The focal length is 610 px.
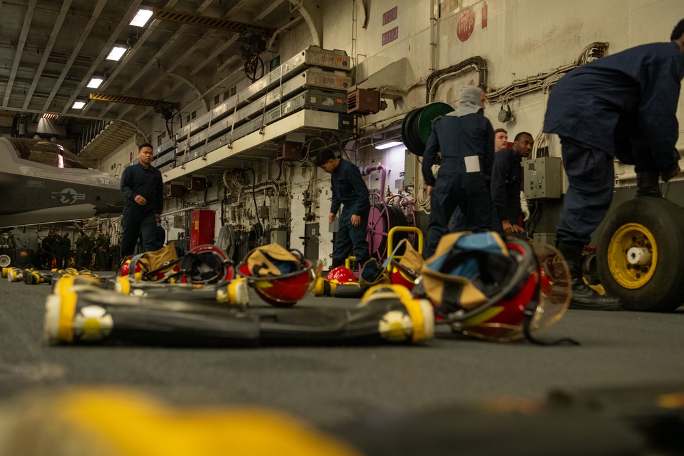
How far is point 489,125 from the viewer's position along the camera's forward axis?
183 inches

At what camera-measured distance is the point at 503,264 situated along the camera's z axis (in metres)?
1.94

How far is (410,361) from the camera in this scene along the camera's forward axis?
5.14 ft

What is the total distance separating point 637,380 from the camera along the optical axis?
138 cm

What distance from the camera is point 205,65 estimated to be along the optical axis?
16.2 m

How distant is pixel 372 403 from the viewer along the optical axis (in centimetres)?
107

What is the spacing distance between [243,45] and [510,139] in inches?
308

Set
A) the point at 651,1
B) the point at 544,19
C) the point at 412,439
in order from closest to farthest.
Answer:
the point at 412,439 < the point at 651,1 < the point at 544,19

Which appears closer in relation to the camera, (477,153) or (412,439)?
(412,439)

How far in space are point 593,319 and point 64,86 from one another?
18386mm

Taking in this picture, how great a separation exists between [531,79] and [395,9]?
342cm

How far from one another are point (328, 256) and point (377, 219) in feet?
9.68

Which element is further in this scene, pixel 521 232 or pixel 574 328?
pixel 521 232

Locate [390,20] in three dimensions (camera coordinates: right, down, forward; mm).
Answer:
(773, -3324, 9719)

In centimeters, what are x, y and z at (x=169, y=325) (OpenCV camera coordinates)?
(-46, 26, 162)

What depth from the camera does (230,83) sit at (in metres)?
15.3

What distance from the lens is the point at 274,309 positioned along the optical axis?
2756mm

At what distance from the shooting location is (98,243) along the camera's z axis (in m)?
16.5

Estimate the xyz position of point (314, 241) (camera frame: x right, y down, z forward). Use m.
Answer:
(-0.51, 0.26, 11.39)

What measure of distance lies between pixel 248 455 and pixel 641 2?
654 cm

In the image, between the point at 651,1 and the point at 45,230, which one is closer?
the point at 651,1

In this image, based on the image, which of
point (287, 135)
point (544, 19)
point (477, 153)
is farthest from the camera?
point (287, 135)

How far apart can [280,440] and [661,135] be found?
354cm
